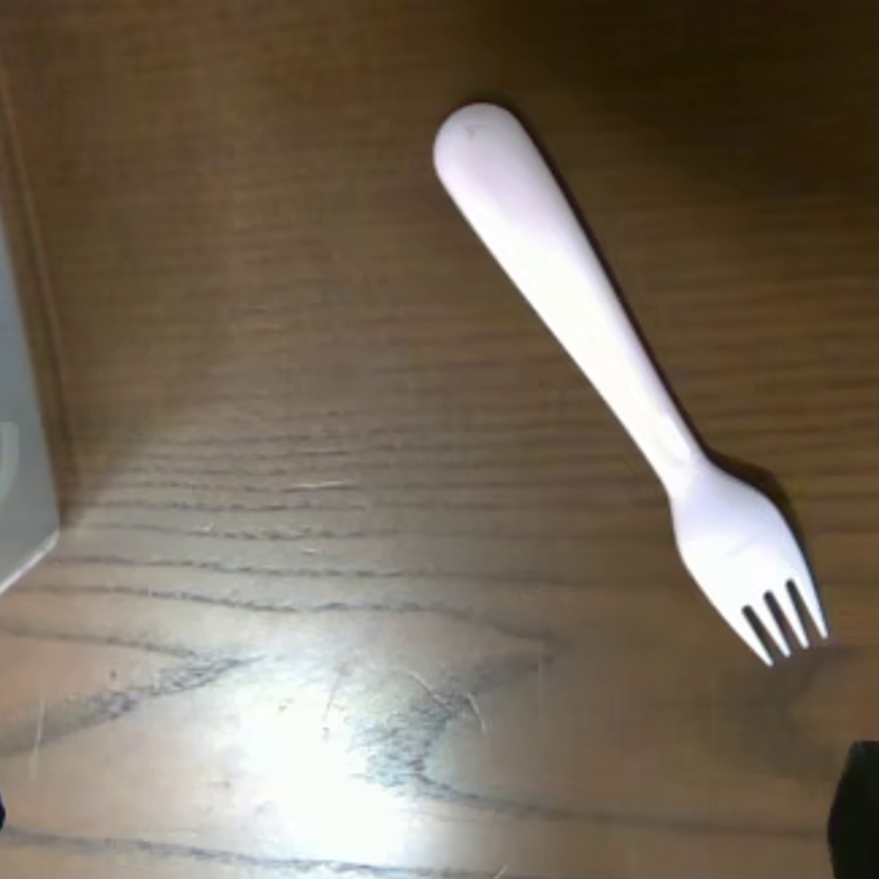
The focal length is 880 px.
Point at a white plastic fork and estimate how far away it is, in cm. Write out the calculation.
Location: (742, 553)
Edge pixels: (452, 118), (803, 645)
Apparent size = sqrt((803 - 452)^2 + (645 - 118)^2) = 633 px
Physical size ≈ 15.9 cm
Depth = focal length * physical size / apparent size = 880 * 15.9 / 633 = 22.1 cm
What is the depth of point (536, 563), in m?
0.229
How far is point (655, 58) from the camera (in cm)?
20.0
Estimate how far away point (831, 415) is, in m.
0.216
